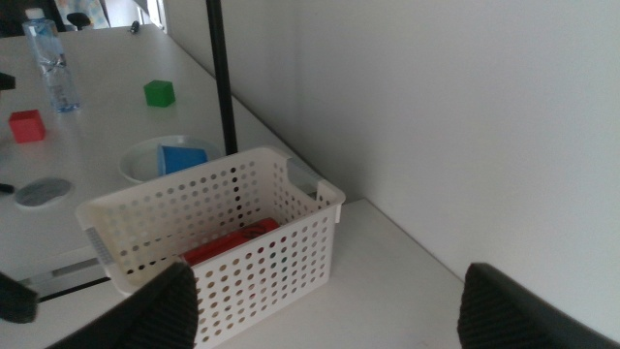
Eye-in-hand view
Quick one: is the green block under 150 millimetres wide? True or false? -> true
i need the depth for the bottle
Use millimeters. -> 937 millimetres
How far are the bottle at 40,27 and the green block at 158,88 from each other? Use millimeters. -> 266 millimetres
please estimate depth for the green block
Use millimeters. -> 1049 millimetres
